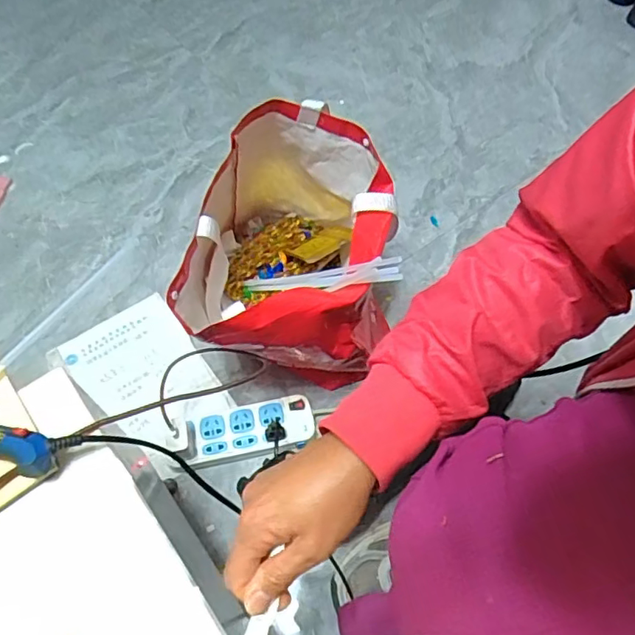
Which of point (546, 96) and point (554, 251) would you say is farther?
point (546, 96)

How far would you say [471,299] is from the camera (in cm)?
35.9

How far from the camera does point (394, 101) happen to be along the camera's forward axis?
1.10 meters

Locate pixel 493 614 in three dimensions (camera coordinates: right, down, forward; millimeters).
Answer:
(81, 137, 257)

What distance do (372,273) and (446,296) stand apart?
235mm

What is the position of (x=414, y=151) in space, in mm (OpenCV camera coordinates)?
(187, -319, 1045)

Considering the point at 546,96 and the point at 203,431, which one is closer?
the point at 203,431

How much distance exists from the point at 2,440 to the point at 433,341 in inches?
12.01

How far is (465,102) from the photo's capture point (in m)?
1.11

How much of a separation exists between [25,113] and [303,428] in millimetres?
883

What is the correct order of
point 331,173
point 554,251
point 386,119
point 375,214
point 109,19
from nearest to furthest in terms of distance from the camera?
point 554,251, point 375,214, point 331,173, point 386,119, point 109,19

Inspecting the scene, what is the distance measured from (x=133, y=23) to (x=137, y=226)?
1.886 feet

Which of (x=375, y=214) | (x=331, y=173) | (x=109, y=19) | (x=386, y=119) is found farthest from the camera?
(x=109, y=19)

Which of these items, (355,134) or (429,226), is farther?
(429,226)

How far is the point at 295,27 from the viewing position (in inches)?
47.22

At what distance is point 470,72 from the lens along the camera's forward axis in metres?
1.16

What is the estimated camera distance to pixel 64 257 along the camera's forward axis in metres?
0.94

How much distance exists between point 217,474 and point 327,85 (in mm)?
794

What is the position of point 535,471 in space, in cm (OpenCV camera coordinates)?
(11.3, 7.9, 28.6)

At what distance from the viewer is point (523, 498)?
0.28 m

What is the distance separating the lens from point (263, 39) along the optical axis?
1.17 metres

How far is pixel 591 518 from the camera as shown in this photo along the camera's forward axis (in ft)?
0.91

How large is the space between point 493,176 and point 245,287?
1.733 feet
